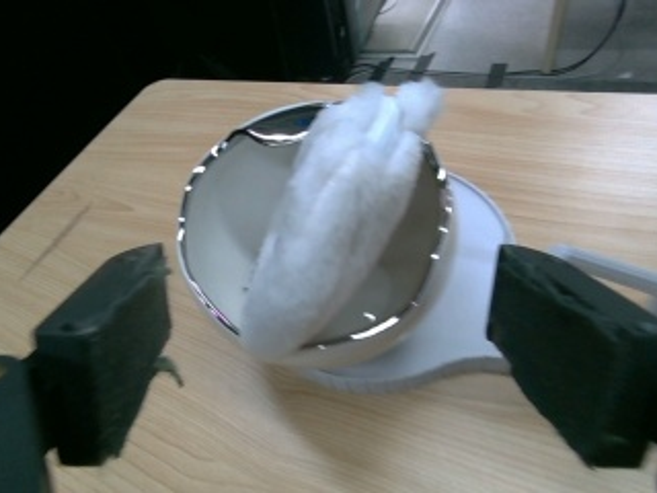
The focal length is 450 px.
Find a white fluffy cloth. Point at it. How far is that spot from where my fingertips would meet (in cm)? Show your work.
Where the fingertips would meet: pixel (327, 272), depth ≈ 11.2 cm
White fluffy cloth: pixel (350, 190), depth ≈ 14.2 cm
Ahead = object depth - fingertip depth = 14.2 - 11.2 = 3.0 cm
Right of the fingertips ≈ 0.9 cm
Down from the fingertips ≈ -2.4 cm
Distance = sqrt(ahead^2 + right^2 + down^2) = sqrt(3.0^2 + 0.9^2 + (-2.4)^2) = 3.9 cm
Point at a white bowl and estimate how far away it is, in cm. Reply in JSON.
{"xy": [235, 187], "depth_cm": 24.5}
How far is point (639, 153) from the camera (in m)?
0.292
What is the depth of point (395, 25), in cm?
171.3
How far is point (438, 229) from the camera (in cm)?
18.6
